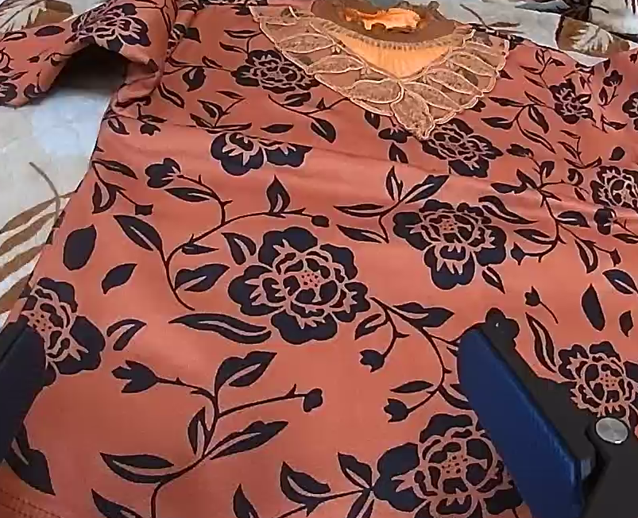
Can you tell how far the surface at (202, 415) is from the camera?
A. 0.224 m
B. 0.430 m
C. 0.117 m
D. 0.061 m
A.

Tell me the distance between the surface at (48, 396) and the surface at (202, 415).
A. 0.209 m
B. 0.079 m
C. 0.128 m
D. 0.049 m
B.

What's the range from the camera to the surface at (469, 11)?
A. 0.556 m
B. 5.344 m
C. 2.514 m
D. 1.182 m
A.

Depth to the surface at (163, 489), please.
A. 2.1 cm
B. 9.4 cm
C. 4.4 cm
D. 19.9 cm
D.

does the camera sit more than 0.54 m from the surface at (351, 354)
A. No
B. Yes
A.

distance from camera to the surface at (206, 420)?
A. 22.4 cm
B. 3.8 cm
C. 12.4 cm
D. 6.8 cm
A.

